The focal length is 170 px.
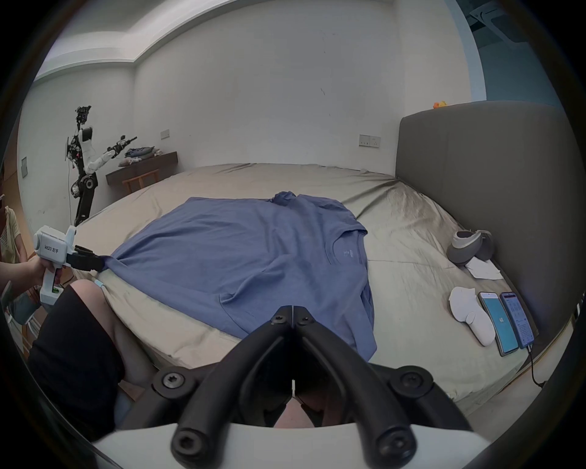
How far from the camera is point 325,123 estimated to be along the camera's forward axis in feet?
3.905

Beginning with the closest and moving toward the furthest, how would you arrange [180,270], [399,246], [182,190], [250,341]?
[250,341] → [180,270] → [399,246] → [182,190]

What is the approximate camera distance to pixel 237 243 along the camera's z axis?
38.9cm

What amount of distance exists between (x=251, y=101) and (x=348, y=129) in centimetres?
86.5

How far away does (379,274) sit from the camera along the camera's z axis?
29.7 centimetres

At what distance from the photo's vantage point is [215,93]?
1172mm

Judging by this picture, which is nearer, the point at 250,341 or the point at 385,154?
the point at 250,341

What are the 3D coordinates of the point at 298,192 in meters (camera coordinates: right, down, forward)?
(0.025, -0.176, 0.714)

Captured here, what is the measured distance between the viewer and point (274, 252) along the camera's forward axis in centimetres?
36.0

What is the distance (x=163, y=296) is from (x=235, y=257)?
163 mm

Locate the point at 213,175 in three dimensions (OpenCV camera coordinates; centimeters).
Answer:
(-56.9, -42.5, 111.7)

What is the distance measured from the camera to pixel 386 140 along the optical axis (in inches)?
44.72

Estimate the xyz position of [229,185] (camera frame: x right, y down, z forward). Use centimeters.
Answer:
(-33.4, -25.7, 84.7)

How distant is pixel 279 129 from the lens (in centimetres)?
128.7

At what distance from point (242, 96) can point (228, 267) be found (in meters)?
1.572

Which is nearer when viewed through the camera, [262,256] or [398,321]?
[398,321]

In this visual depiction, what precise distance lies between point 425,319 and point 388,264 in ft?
0.446

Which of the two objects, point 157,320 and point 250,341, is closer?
point 250,341

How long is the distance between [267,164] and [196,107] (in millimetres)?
1028

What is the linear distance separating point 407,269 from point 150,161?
2.078 meters

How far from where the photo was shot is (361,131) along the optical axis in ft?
3.797

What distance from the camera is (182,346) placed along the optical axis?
17.5 cm

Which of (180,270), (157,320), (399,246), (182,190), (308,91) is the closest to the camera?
(157,320)
